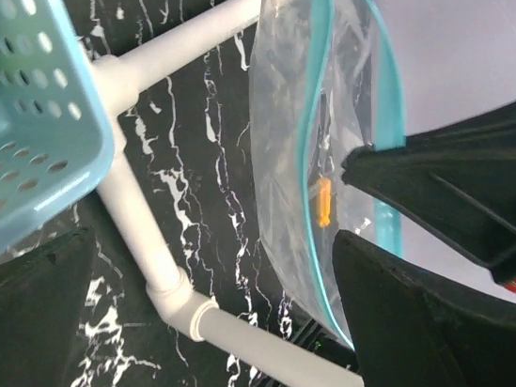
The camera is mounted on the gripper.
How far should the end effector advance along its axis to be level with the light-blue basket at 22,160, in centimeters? approximately 4.6 cm
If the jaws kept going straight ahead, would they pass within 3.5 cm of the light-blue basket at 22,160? no
